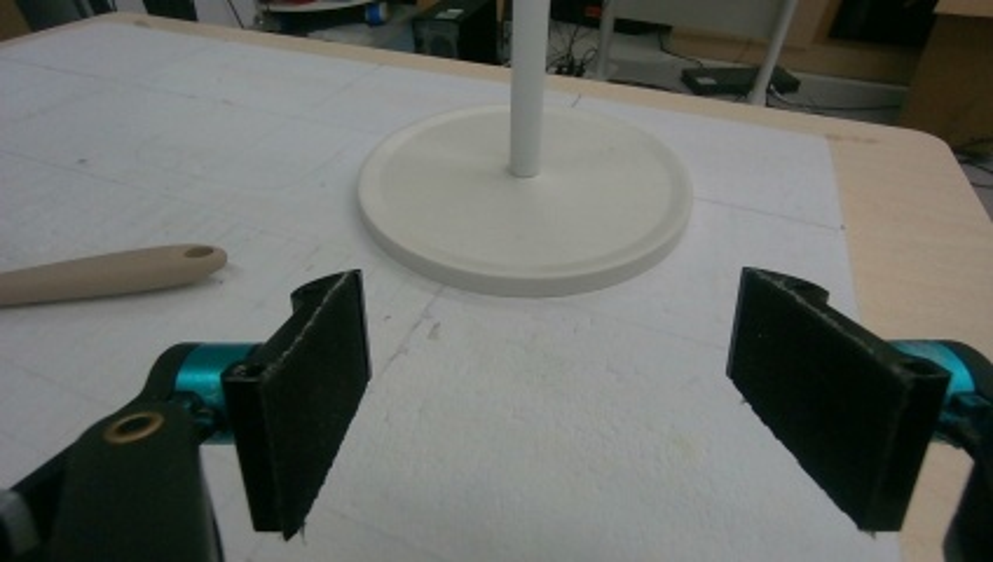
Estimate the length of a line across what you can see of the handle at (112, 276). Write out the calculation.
Real size ≈ 1.9 cm
Opposite edges: (110, 256), (115, 293)
Size in the image = √((115 − 110)² + (293 − 256)²) = 37 px
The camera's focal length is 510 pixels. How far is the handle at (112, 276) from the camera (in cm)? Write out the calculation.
Depth = focal length × real size ÷ size in the image = 510 × 1.9 ÷ 37 = 26.2 cm
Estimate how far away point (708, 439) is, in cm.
19.8
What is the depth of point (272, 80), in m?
0.468
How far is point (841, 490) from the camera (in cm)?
7.5
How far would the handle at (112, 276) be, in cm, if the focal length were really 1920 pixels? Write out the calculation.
Depth = focal length × real size ÷ size in the image = 1920 × 1.9 ÷ 37 = 98.6 cm
